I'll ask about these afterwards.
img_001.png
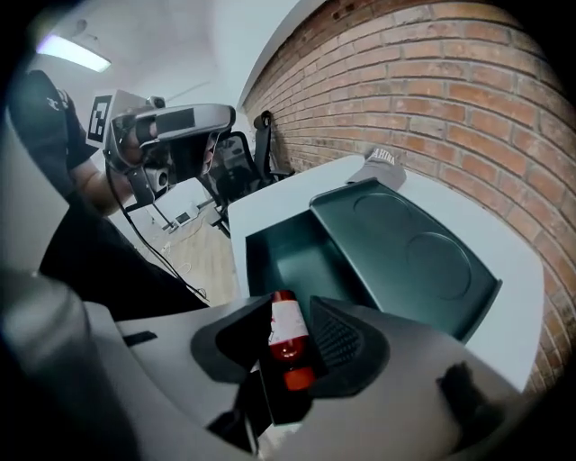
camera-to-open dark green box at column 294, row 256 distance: 250 millimeters.
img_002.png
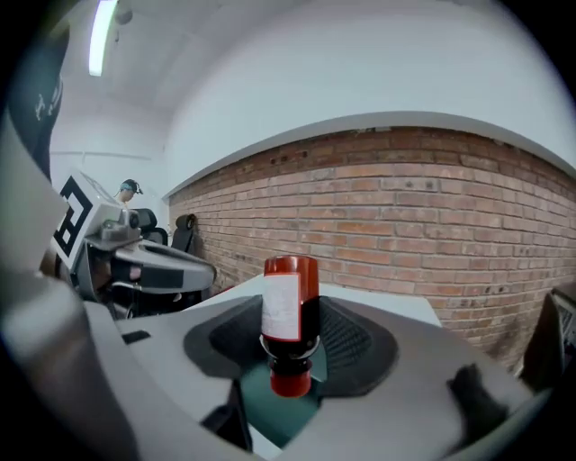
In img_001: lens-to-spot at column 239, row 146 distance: 981 millimeters.
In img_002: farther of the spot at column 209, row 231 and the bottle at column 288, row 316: The spot at column 209, row 231.
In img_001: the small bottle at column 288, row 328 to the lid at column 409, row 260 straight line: 146 millimeters.
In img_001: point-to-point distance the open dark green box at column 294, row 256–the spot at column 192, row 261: 1831 millimeters.
